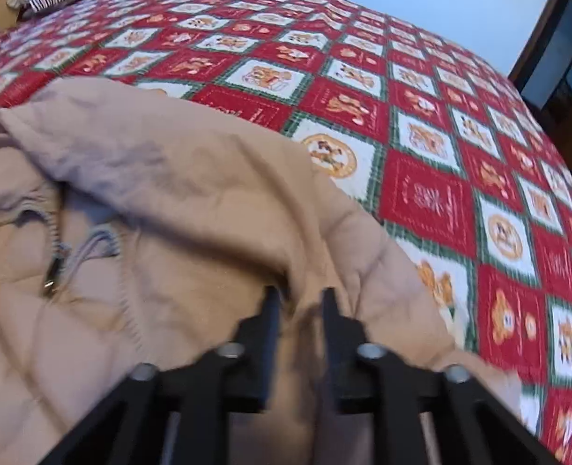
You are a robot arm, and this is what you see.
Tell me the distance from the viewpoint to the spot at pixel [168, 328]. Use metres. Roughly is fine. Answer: 0.11
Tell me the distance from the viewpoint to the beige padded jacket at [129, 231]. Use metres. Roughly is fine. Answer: 0.13
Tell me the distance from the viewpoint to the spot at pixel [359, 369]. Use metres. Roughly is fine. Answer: 0.07
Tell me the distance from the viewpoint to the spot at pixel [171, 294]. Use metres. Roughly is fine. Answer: 0.11
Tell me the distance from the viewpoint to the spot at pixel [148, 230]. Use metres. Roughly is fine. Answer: 0.13
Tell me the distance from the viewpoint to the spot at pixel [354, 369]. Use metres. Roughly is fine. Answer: 0.07
